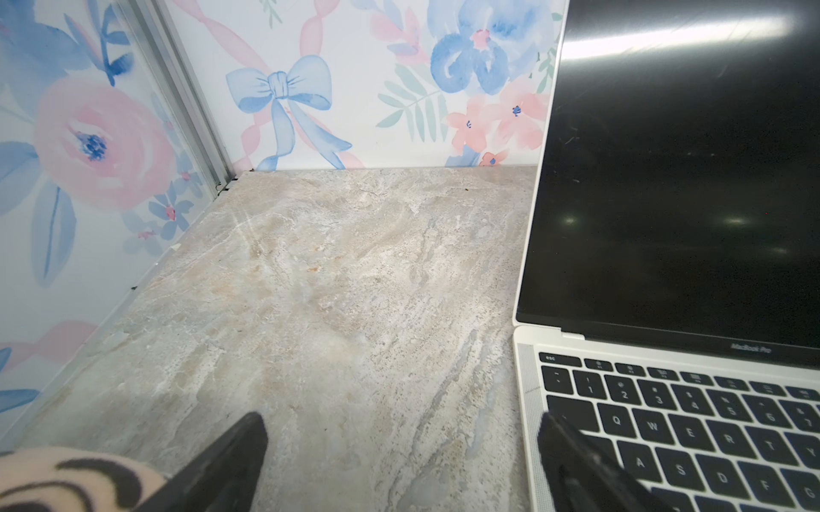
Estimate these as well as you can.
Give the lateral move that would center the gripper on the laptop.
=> right by 17.5 cm
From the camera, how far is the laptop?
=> 19.0 cm
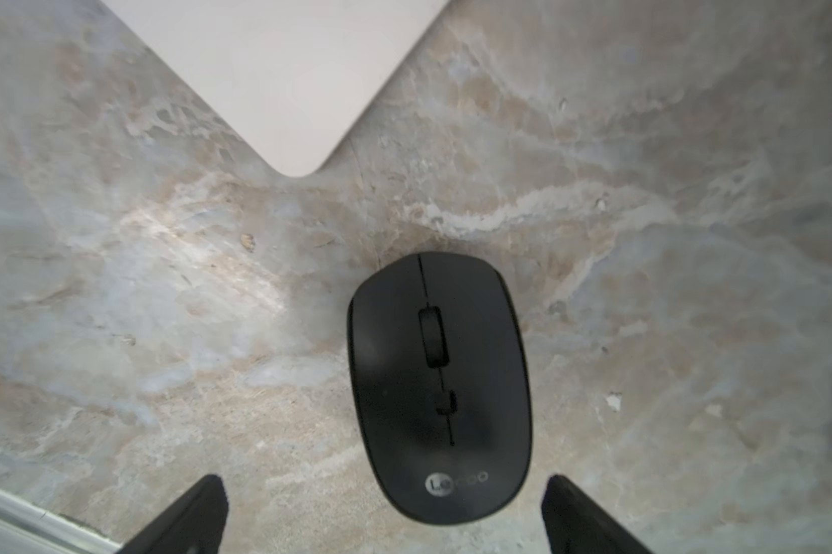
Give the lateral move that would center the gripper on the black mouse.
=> right by 1.5 cm
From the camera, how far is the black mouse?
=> 10.8 cm
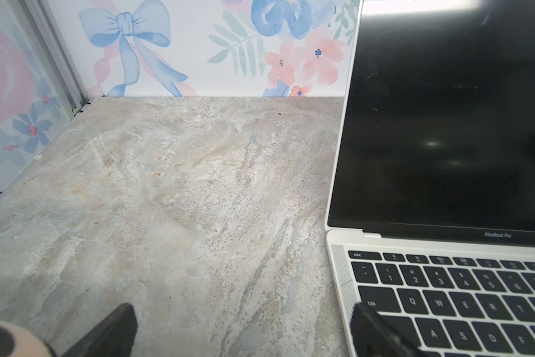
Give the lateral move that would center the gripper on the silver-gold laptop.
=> right by 18.2 cm
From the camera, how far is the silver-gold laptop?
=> 20.0 cm
